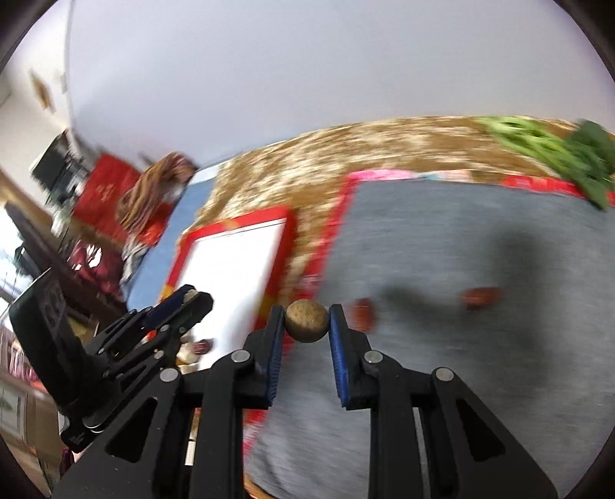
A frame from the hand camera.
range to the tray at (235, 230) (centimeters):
35.7
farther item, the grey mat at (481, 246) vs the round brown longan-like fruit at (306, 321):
grey mat
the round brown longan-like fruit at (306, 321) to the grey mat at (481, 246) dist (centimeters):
15.7
